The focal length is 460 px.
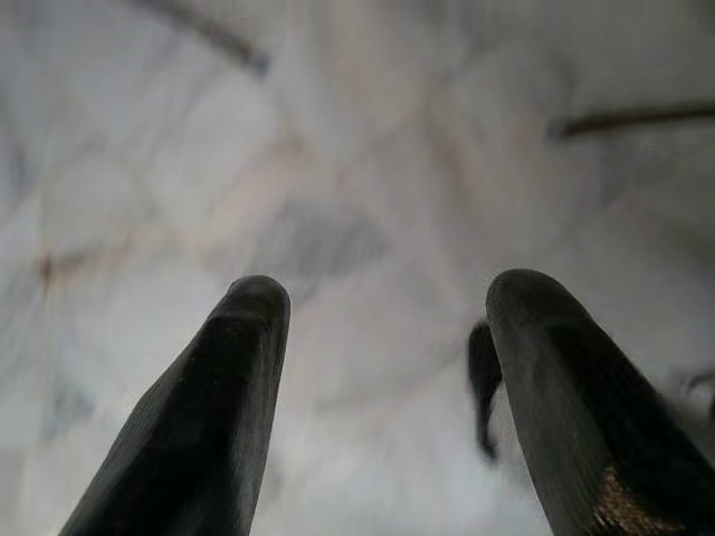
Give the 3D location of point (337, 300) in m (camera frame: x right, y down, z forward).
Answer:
(-0.035, 0.048, 0.663)

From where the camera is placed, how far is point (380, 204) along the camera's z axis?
66.2 centimetres

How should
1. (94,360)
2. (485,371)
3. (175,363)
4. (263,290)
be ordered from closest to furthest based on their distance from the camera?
1. (175,363)
2. (263,290)
3. (485,371)
4. (94,360)

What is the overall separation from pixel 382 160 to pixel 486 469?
0.46 m

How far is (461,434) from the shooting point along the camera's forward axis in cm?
62.4

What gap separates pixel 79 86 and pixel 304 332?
1.999 ft

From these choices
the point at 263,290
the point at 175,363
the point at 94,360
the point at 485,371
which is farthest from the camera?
the point at 94,360

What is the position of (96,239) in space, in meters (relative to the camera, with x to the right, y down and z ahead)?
(-0.453, -0.049, 0.769)

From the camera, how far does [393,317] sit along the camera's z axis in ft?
2.13

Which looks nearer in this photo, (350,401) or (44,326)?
(350,401)

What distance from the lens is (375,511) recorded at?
2.093 ft

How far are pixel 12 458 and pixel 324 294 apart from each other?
2.001 ft

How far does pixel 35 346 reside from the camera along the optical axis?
2.523ft

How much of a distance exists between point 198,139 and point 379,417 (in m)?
0.53

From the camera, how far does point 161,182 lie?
75.5 centimetres

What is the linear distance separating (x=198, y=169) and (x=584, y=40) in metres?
0.70

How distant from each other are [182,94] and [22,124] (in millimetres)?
316

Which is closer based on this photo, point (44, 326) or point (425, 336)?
point (425, 336)

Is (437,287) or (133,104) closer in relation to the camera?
(437,287)

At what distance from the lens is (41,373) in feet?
2.50

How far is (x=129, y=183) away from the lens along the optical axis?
769 mm

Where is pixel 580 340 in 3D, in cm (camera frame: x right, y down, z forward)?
(3.4, 1.1, 7.1)

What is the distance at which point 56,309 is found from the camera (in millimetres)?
769
